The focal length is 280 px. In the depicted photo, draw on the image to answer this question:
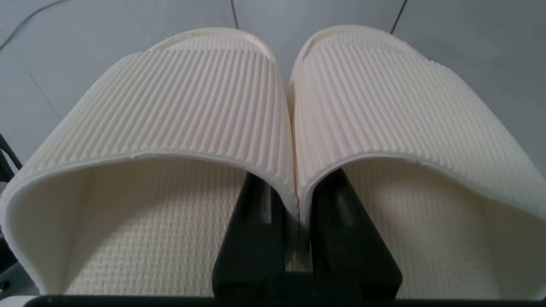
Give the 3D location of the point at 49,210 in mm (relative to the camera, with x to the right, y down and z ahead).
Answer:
(-83, 22, 103)

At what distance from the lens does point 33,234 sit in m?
0.100

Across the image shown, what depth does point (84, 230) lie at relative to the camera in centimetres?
11.8

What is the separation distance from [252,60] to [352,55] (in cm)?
5.0

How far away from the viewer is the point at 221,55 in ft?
0.447

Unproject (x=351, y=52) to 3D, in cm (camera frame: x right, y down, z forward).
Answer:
(4.0, -5.0, 14.1)

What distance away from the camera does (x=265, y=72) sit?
132mm

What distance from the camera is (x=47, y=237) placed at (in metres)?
0.106

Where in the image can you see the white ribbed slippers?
[162, 146]

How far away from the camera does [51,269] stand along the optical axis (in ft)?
0.352

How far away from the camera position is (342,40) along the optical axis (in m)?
0.158

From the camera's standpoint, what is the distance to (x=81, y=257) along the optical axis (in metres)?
0.114
